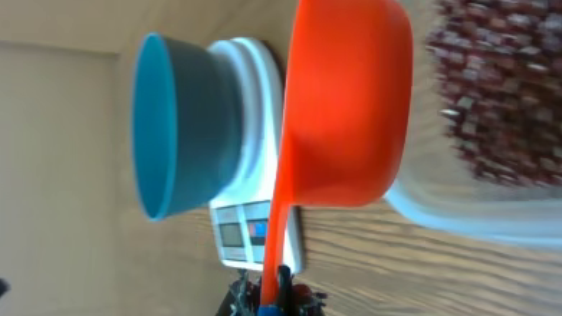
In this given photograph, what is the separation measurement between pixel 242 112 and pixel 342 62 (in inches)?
11.16

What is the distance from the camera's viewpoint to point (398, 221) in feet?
0.95

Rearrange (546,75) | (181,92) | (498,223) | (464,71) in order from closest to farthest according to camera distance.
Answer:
1. (546,75)
2. (464,71)
3. (498,223)
4. (181,92)

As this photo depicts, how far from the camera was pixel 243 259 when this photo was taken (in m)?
0.46

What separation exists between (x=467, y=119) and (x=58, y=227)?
1.09m

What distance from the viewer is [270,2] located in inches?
16.96

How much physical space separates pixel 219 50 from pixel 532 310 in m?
0.32

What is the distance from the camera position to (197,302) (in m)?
0.63

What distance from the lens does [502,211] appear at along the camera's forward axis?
21.7 cm

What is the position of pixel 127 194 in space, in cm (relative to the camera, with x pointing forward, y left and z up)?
(105.7, 34.6, -8.2)

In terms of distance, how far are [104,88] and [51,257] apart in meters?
0.42

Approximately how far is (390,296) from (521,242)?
0.341 feet

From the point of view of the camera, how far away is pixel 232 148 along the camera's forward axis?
0.39 metres

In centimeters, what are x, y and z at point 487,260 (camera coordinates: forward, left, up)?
(23.3, -10.3, -5.1)

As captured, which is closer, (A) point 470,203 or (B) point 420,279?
(A) point 470,203

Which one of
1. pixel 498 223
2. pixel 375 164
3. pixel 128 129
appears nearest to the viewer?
pixel 375 164

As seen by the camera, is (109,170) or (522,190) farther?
(109,170)

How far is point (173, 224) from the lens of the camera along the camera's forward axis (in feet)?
2.39

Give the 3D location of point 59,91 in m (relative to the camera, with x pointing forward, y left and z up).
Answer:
(1.105, 0.527, 0.160)

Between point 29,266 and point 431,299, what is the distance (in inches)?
40.48

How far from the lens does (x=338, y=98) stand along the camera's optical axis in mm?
110

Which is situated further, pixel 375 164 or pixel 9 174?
pixel 9 174

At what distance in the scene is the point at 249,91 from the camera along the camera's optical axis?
1.275 ft
